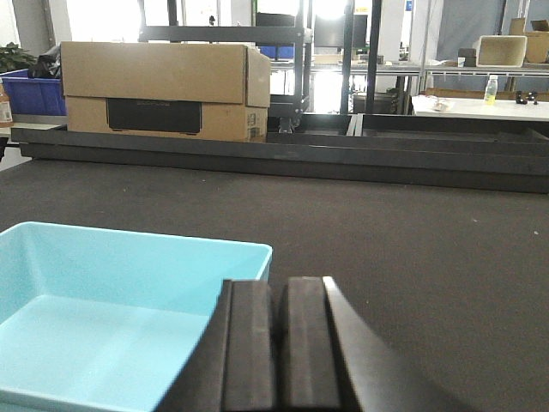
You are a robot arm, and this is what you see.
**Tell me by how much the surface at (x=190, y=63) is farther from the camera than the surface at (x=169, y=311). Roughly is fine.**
48 cm.

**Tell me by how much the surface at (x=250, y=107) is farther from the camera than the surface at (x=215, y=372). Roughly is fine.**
97 cm.

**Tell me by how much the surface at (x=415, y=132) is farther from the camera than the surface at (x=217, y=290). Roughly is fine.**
125 cm.

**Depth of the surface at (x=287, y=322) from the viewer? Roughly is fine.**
9 cm.

